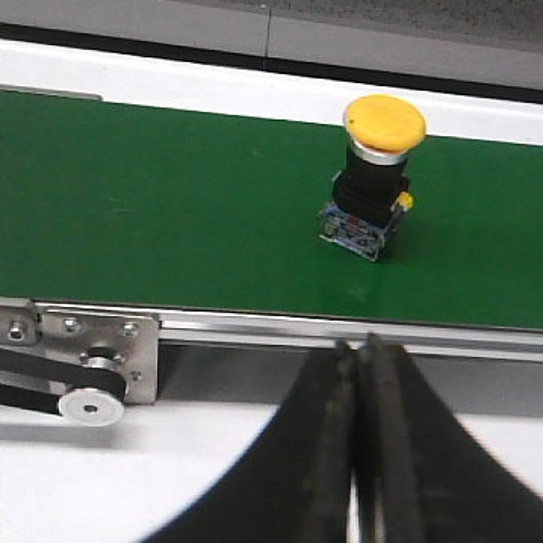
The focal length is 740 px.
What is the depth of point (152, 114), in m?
0.426
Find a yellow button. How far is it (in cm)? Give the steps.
Position in the image: (383, 121)
Endpoints: (346, 115), (424, 131)
Size in pixels = √((424 - 346)² + (131 - 115)²) = 80 px
Real size ≈ 3.5 cm
Depth = focal length × real size / size in pixels = 740 × 3.5 / 80 = 32.4 cm
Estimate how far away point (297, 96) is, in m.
0.583
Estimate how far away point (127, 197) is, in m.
0.375
